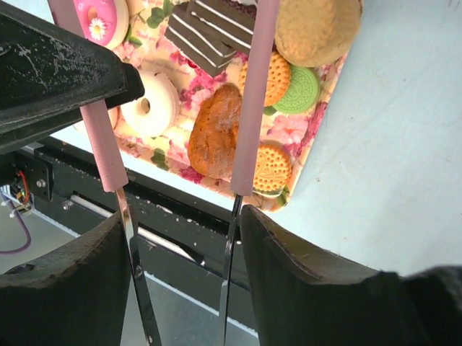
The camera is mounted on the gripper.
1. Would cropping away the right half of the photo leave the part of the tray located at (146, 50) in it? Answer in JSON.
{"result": "yes"}
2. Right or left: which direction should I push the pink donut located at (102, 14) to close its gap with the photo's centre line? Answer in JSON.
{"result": "right"}
